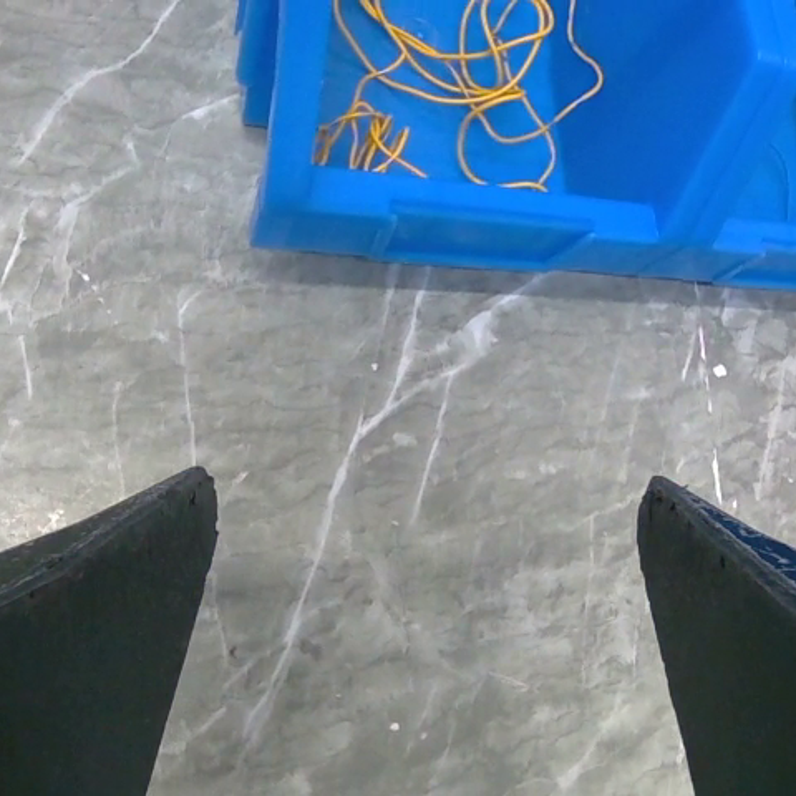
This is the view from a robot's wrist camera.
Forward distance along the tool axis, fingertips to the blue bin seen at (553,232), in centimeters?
The blue bin seen at (553,232) is 12 centimeters ahead.
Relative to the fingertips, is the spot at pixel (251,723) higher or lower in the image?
In the image, the spot at pixel (251,723) appears lower than the fingertips.
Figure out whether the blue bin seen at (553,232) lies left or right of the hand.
Looks like right.
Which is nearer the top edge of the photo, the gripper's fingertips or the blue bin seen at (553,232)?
The blue bin seen at (553,232) is closer to the top edge than the gripper's fingertips.
